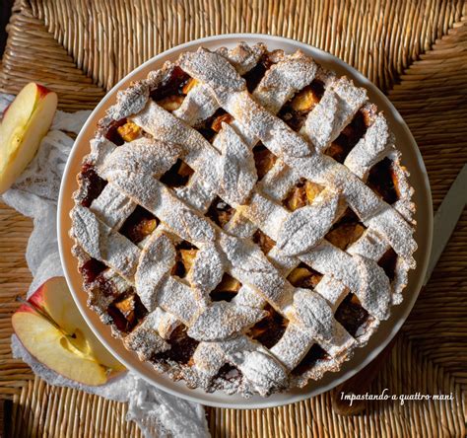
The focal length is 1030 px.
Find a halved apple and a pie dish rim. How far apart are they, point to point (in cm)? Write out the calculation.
Halved apple: at (62, 335), depth ≈ 71.5 cm
Pie dish rim: at (329, 377), depth ≈ 66.8 cm
Offset in the image plane ≈ 18.3 cm
Depth offset = 71.5 - 66.8 = 4.7 cm
Total distance = sqrt(offset in the image plane^2 + depth offset^2) = sqrt(18.3^2 + 4.7^2) = 18.9 cm
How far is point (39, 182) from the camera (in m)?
0.732
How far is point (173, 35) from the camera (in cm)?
73.6
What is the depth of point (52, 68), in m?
0.740
